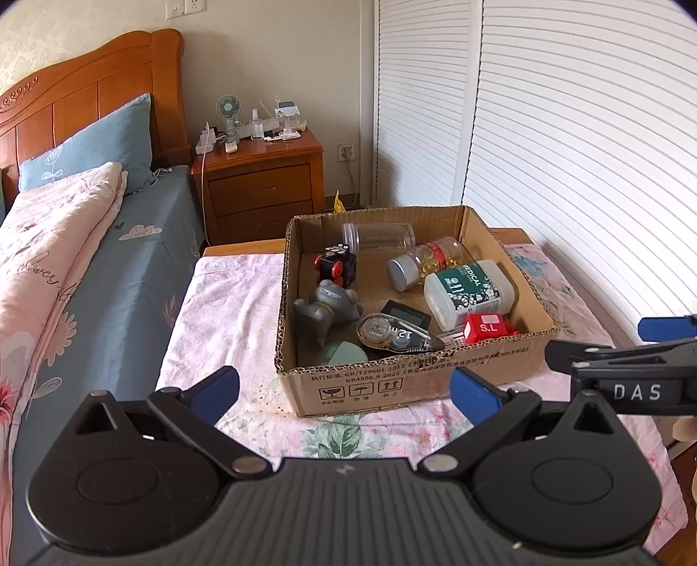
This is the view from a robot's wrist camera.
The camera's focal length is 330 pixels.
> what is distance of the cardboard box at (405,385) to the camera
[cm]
26.2
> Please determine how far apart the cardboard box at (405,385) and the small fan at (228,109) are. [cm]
122.8
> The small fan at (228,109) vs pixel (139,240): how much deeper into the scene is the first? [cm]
36.4
